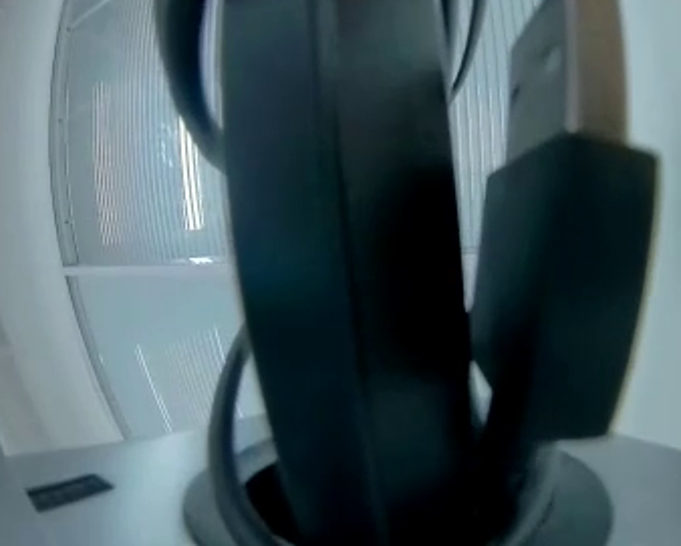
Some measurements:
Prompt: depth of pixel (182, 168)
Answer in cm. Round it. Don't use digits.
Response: seventy-two centimetres

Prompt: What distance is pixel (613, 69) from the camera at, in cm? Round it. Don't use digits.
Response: five centimetres

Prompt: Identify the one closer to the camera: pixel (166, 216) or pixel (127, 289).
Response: pixel (166, 216)

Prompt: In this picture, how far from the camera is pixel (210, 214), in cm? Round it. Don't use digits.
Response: seventy-three centimetres

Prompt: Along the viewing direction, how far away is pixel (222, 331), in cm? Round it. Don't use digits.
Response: eighty centimetres

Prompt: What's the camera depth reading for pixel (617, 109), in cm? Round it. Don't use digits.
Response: five centimetres

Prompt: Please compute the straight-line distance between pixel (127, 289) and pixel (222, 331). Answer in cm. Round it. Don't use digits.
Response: thirty-seven centimetres

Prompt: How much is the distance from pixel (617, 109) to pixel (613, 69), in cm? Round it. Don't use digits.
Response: one centimetre

